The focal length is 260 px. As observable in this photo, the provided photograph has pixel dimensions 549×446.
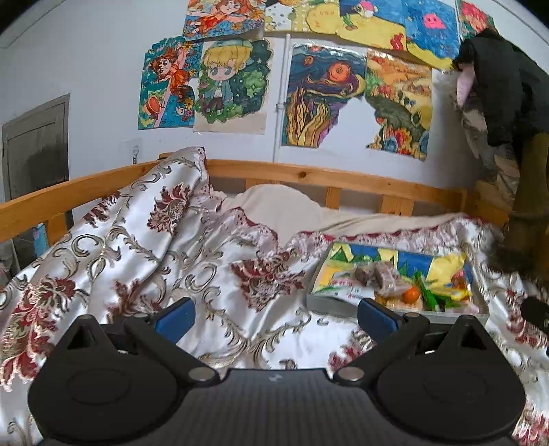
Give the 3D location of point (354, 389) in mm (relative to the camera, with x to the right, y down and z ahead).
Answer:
(19, 37, 52)

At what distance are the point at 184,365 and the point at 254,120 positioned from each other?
838mm

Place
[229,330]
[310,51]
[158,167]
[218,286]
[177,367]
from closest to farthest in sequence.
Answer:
[177,367] → [229,330] → [218,286] → [158,167] → [310,51]

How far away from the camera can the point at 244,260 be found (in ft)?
1.588

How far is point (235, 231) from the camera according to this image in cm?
59.2

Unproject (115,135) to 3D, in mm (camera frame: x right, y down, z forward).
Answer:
(-663, -423, 827)

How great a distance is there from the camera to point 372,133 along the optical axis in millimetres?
762

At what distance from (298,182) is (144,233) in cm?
50.3

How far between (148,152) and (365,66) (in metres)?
0.849

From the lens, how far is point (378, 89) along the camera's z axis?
703mm

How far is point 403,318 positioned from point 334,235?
1.951 ft

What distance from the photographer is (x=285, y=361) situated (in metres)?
0.316

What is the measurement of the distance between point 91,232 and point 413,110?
97.6 centimetres

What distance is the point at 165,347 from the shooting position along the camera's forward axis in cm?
7.0

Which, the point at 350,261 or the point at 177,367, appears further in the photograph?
the point at 350,261

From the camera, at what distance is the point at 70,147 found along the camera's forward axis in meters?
0.853

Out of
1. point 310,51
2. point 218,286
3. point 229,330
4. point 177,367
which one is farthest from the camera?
point 310,51

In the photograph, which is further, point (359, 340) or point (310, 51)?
point (310, 51)

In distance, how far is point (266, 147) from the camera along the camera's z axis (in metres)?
0.811

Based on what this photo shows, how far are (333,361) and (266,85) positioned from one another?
0.803 m

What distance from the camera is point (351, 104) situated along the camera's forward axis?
0.735 m

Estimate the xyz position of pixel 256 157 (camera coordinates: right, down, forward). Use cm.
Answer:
(-6.9, -27.0, 82.6)
